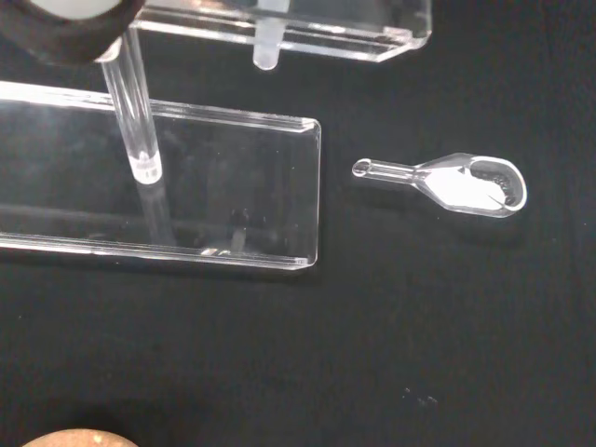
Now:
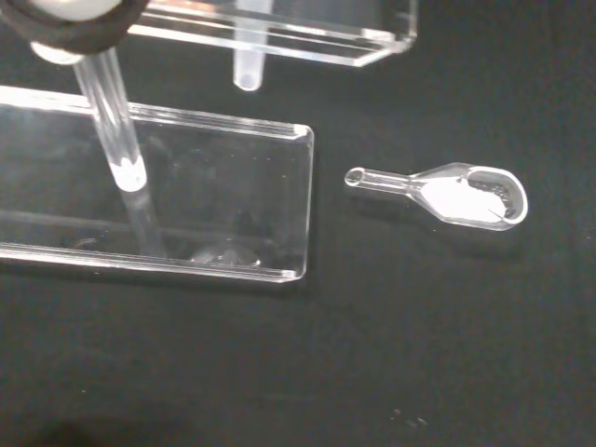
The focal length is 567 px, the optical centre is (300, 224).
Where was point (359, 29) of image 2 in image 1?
[380, 27]
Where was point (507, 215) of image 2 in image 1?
[507, 202]
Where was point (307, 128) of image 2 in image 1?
[314, 122]
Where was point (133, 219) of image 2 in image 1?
[147, 211]
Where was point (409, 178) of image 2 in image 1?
[414, 168]
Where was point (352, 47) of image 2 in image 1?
[371, 44]
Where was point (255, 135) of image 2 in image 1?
[264, 129]
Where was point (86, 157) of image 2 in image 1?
[102, 152]
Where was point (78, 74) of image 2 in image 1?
[105, 71]
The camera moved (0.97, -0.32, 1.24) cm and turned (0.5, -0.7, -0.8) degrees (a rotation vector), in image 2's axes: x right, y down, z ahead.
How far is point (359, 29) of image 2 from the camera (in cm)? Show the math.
Match in image 1: (380, 27)
Lens distortion: small
With the camera's turn undone = (380, 27) rotated by (-0.5, 0.7, 0.8) degrees = (390, 33)
Parallax in x = 390 − 359 = 31 px
Pixels from centre = 390 − 300 = 90 px
Depth = (focal length × move right − pixels from centre × move ahead) / parallax = (567 × 0.97 − 90 × 1.24) / 31 = (549.99 − 111.6) / 31 = 438.39 / 31 = 14.1 cm
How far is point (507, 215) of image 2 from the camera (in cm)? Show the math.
Match in image 1: (507, 202)
Lens distortion: small
With the camera's turn undone = (507, 202) rotated by (-0.5, 0.7, 0.8) degrees = (515, 210)
Parallax in x = 515 − 507 = 8 px, too small to triangulate
Estimated depth ≈ 33.1 cm
